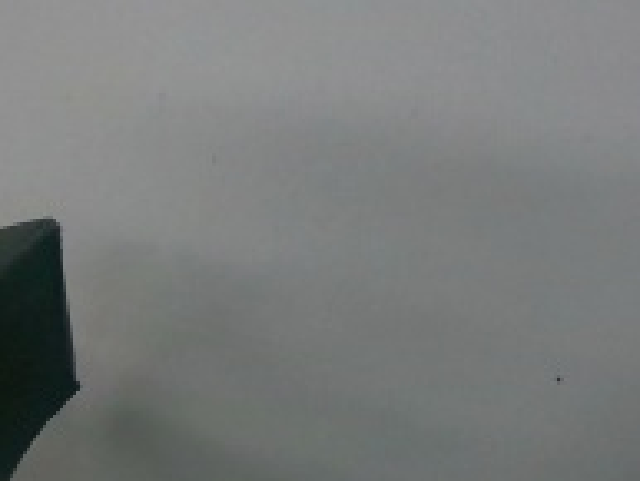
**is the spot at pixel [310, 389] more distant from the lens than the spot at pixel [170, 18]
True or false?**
false

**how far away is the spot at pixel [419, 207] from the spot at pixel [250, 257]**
1.1 inches

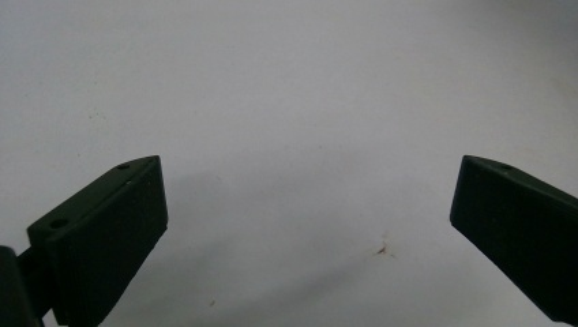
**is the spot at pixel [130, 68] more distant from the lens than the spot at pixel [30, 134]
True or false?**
true

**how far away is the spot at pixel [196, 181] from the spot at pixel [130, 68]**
3.1 inches

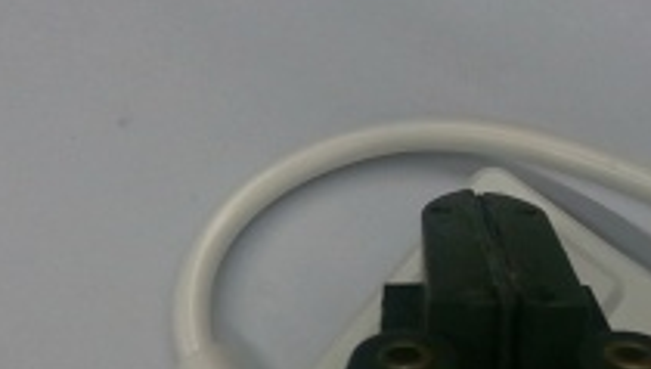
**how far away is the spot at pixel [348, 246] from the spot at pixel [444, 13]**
2.5 inches

